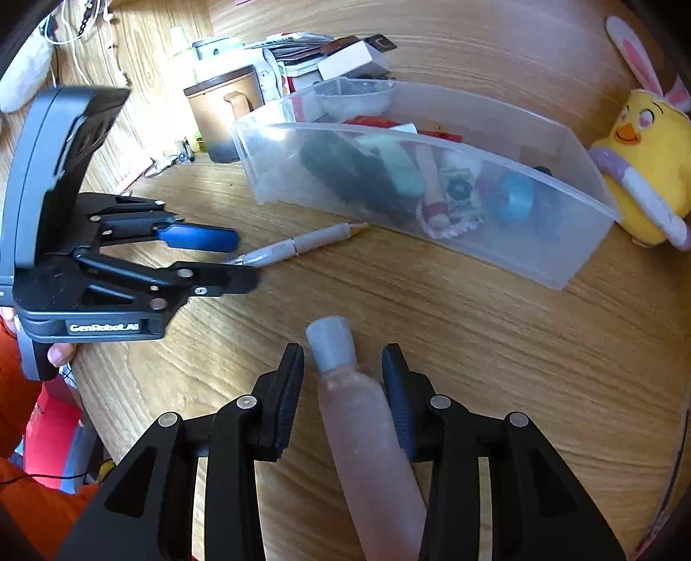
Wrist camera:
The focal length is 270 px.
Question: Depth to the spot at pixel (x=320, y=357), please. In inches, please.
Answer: 4.8 in

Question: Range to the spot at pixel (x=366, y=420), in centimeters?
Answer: 10.0 cm

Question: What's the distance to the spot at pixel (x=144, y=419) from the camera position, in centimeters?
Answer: 11.5 cm

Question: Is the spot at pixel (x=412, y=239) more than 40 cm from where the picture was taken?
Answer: no

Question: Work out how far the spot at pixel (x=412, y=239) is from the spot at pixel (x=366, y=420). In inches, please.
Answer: 4.8 in

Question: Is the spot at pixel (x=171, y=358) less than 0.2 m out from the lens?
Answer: yes

